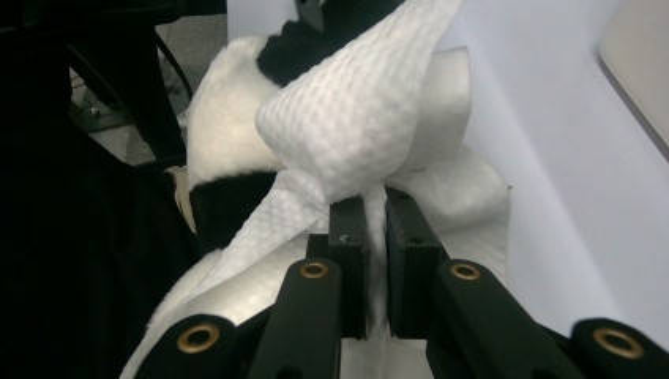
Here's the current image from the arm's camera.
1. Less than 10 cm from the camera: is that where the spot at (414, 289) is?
Yes
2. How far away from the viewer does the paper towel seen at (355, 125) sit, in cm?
Depth: 8.6 cm.
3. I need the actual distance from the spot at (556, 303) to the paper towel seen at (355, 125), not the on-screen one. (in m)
Around 0.201 m.
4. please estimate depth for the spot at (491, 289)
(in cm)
The depth is 6.3 cm.
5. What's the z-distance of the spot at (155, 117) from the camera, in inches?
It's about 20.1 in away.
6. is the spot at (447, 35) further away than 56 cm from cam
No
